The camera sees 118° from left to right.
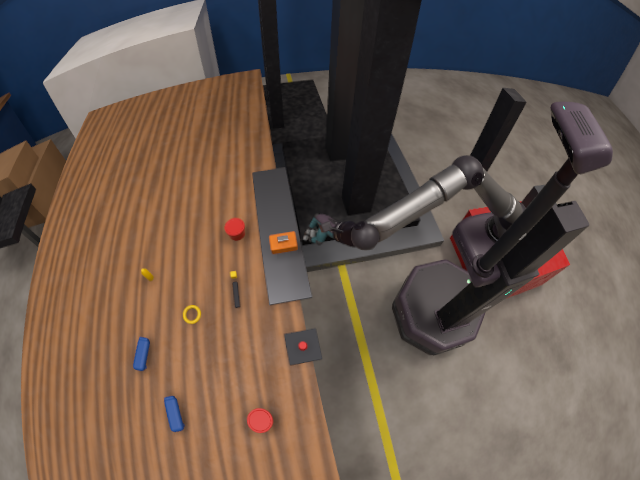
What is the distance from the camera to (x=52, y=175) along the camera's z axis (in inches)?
86.26

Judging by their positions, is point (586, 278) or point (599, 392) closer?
point (599, 392)

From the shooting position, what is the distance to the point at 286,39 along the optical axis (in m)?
2.766

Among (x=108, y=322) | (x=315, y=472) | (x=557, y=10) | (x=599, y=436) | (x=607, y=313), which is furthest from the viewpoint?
(x=557, y=10)

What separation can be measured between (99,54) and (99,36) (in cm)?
56.3

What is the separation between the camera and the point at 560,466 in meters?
1.235

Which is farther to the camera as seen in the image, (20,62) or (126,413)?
(20,62)

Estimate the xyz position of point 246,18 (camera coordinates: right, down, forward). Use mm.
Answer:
(-723, -2179, 2458)

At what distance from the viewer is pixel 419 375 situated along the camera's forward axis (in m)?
1.632

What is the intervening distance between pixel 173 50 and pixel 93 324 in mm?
1767

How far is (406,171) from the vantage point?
2.308 metres

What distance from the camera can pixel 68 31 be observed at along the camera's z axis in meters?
1.864

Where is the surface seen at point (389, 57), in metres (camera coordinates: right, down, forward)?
(0.273, -0.717, 1.055)

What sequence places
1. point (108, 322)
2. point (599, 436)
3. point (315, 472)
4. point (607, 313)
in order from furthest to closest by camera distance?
1. point (607, 313)
2. point (599, 436)
3. point (108, 322)
4. point (315, 472)

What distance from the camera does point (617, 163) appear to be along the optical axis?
2799 mm

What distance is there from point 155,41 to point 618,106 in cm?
759.0

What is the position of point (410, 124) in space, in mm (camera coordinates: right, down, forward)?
(862, -1100, 2735)

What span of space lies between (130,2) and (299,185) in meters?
2.481

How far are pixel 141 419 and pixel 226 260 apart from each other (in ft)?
2.036

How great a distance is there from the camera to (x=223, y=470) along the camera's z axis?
69.7 centimetres

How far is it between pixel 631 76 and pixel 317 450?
7.526m

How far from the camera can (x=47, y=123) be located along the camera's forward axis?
8.548 feet
